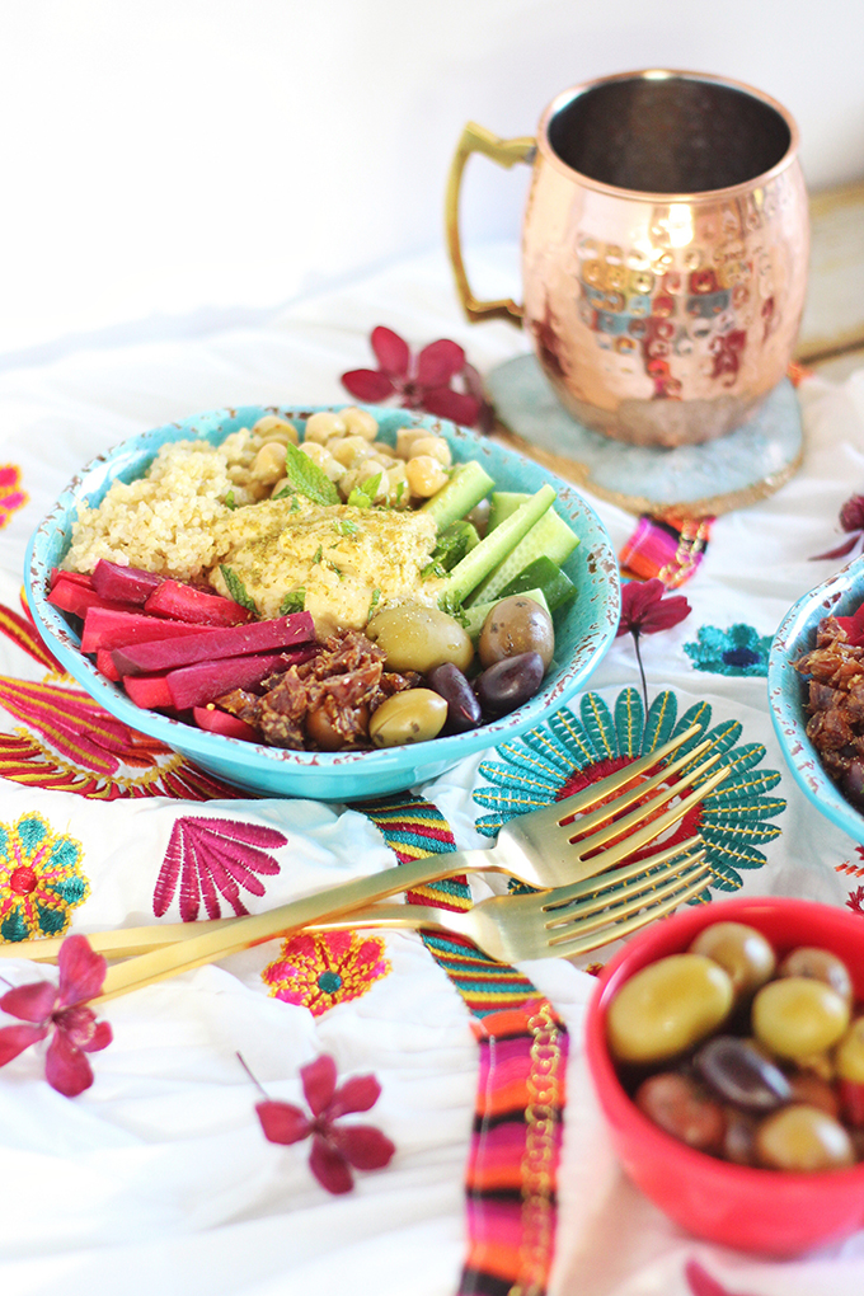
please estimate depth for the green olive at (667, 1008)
34 centimeters
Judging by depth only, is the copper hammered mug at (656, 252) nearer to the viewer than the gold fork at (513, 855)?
no
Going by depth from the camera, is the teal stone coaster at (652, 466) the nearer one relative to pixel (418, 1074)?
no
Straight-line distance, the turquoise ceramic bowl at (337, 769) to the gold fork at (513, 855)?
5 centimeters
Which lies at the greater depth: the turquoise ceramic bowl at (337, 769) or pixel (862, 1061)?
the turquoise ceramic bowl at (337, 769)
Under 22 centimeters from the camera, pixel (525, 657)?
no
